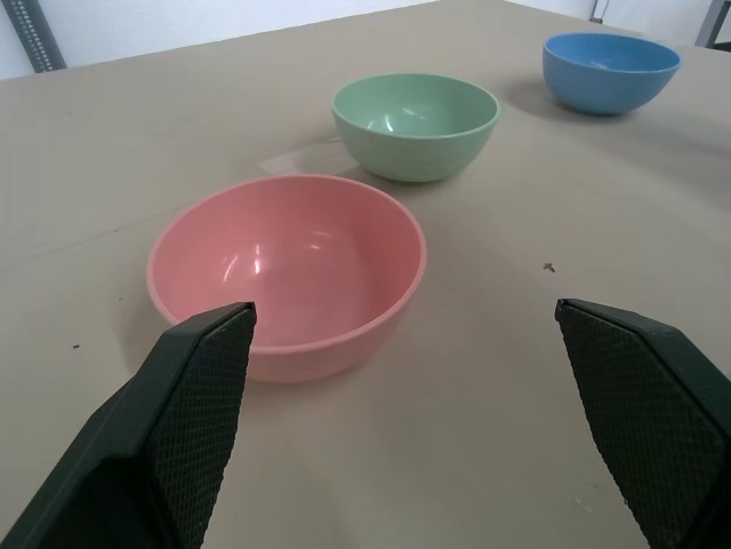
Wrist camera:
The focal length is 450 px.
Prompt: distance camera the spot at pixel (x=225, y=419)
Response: 82 mm

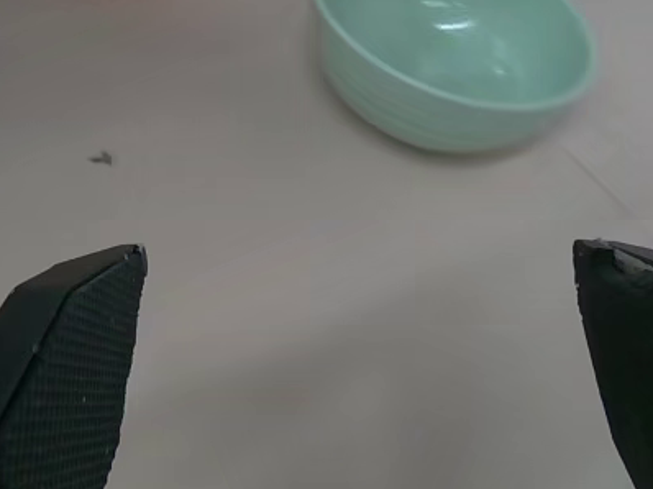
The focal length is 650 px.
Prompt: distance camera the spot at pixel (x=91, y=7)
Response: 307 mm

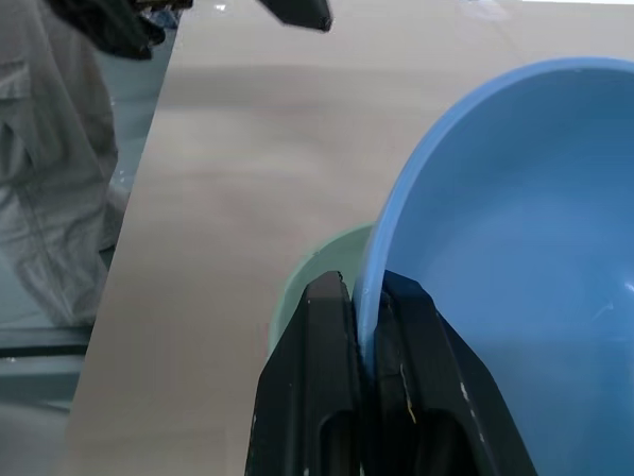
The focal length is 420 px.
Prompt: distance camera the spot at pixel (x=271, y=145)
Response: 348 mm

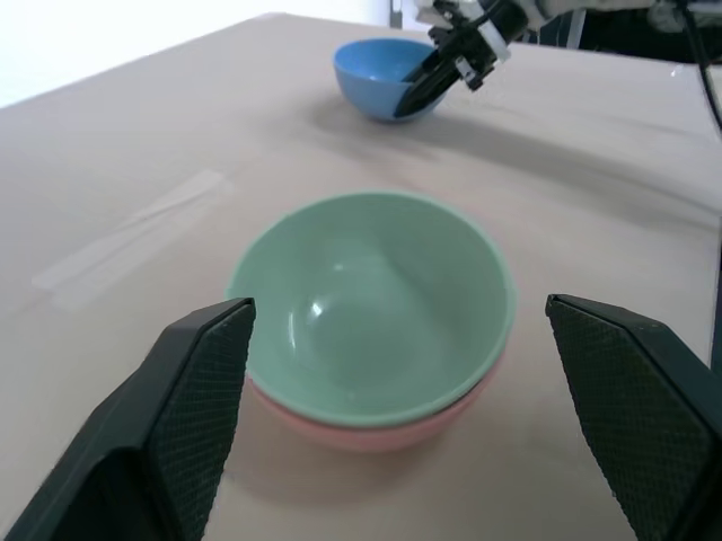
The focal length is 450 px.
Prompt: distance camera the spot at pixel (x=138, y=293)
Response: 320 mm

